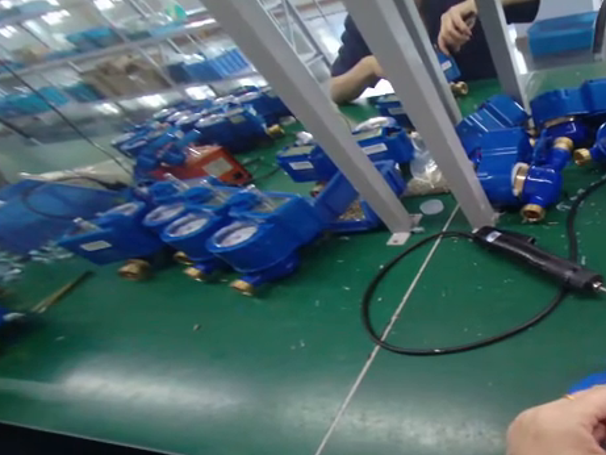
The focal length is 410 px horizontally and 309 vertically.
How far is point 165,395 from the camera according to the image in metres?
0.578

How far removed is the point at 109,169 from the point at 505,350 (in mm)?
1173

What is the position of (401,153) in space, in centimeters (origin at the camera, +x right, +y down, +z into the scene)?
(15.3, -16.9, 74.3)

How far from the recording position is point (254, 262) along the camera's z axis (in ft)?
2.145

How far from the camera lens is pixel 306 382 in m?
0.476

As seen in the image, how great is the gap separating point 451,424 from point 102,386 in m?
0.470

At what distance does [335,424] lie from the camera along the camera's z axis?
1.341 feet

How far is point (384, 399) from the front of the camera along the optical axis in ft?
1.311

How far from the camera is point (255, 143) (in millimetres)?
1249

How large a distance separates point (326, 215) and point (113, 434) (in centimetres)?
42.5

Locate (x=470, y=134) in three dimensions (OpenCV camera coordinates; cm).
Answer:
(23.6, -19.6, 63.7)

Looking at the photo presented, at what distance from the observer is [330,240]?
731mm

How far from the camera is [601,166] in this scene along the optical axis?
539 millimetres

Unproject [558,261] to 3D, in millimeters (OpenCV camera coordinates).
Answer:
(249, 39, 387)

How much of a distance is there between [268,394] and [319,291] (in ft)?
0.624

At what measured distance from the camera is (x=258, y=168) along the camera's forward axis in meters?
1.086
